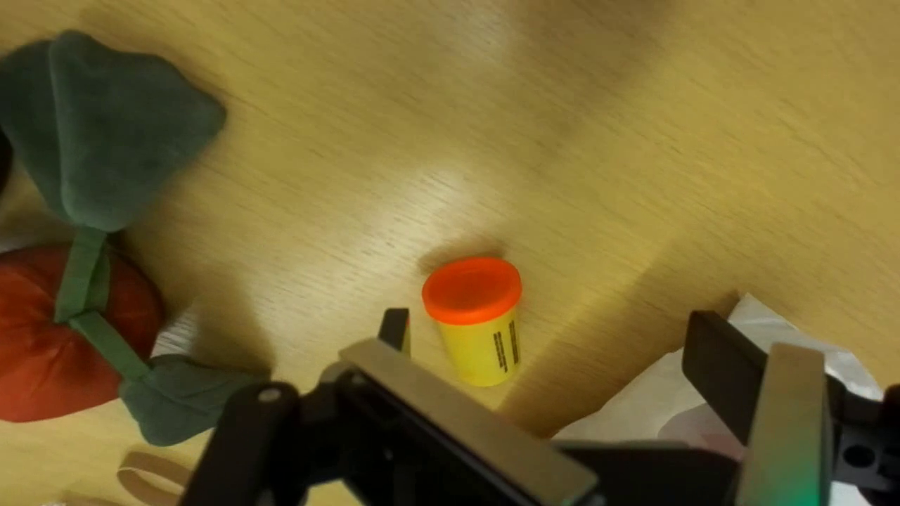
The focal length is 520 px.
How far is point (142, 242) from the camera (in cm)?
25.8
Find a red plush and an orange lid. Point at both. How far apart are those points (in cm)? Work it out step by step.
Red plush: at (60, 380), depth ~ 21.2 cm
Orange lid: at (473, 289), depth ~ 25.9 cm
Difference in the image plane ~ 17.5 cm
Depth difference = 25.9 - 21.2 = 4.7 cm
Total distance = sqrt(difference in the image plane**2 + depth difference**2) = sqrt(17.5**2 + 4.7**2) = 18.1 cm
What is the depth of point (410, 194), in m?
0.266
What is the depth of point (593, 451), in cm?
9.4
